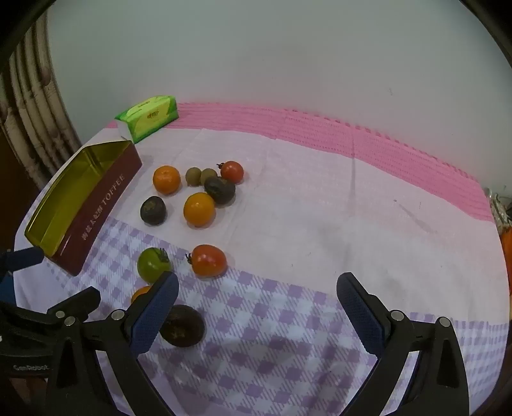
the cloth at (331,198) / the dark wrinkled fruit at (153,211) distance	23.6 centimetres
more distant: the dark wrinkled fruit at (153,211) or the red-orange tomato at (208,262)	the dark wrinkled fruit
the red-orange tomato at (208,262) width across	3.5 centimetres
farther from camera (the cloth at (331,198) vs the green tomato at (153,262))	the cloth
